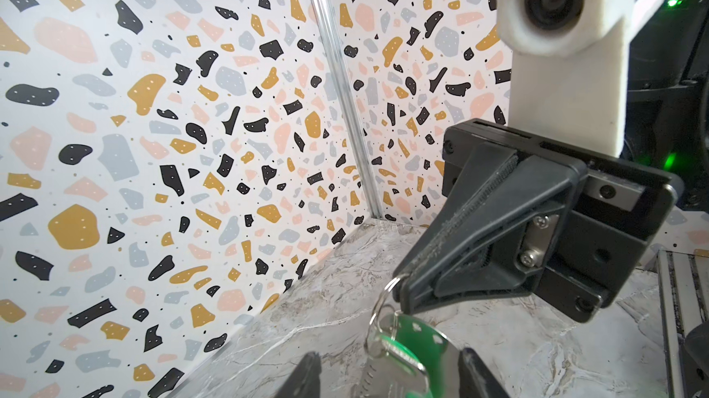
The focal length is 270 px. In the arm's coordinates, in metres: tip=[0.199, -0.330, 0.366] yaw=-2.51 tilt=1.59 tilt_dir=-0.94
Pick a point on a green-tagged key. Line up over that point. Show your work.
Green-tagged key: pixel (408, 356)
Going straight down, the gripper lands at: (385, 373)
Error right in the picture ≈ 0.008 m
Error up in the picture ≈ 0.004 m
Picture right, in the arm's axes = (cos(yaw), sin(yaw)) = (cos(-2.51), sin(-2.51)) = (-0.807, -0.590)
Picture up, in the arm's axes = (-sin(yaw), cos(yaw)) = (0.590, -0.807)
Move = error right × picture right + error up × picture up = 0.008 × (-0.807, -0.590) + 0.004 × (0.590, -0.807) = (-0.004, -0.008) m
Target = tip + move = (0.199, -0.330) + (-0.004, -0.008) = (0.195, -0.338) m
Length of the move = √((-0.004)² + (-0.008)²) = 0.009 m
Lined up before moving (within 0.02 m)? 0.009 < 0.02, so yes
